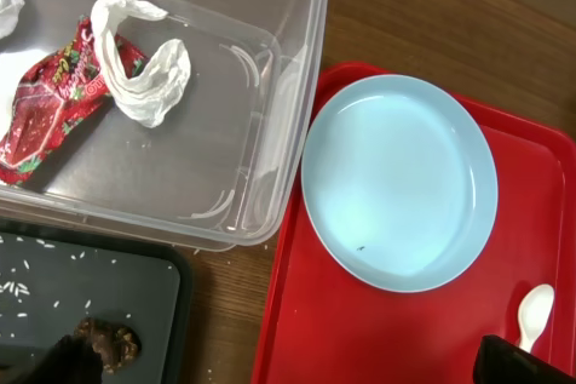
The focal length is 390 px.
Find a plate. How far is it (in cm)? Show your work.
Position in the image: (398, 179)
Edges: (323, 107), (474, 259)
Apparent size = √((474 − 323)² + (259 − 107)²) = 214 px
Physical size ≈ 18.5 cm
Distance = focal length × physical size ÷ apparent size = 390 × 18.5 ÷ 214 = 33.7 cm
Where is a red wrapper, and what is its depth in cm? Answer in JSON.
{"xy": [44, 101], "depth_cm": 26.8}
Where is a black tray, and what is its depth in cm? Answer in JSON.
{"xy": [21, 288], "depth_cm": 26.8}
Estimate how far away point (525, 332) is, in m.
0.36
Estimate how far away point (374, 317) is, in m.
0.33
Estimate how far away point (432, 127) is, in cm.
36.2
